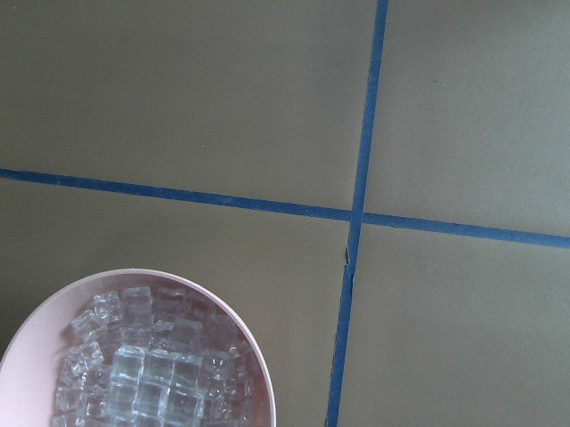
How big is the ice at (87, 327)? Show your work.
Real span ≈ 2.3 cm
Opposite edges: (78, 315), (95, 338)
Apparent span = √((95 − 78)² + (338 − 315)²) = 29 px
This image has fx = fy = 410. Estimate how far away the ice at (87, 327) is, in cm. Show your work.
Depth = focal length × real span ÷ apparent span = 410 × 2.3 ÷ 29 = 32.5 cm
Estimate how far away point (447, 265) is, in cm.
36.9
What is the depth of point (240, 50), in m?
0.40
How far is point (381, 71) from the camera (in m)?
0.39
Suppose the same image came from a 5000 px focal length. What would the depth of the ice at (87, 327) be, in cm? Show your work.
Depth = focal length × real span ÷ apparent span = 5000 × 2.3 ÷ 29 = 396.6 cm
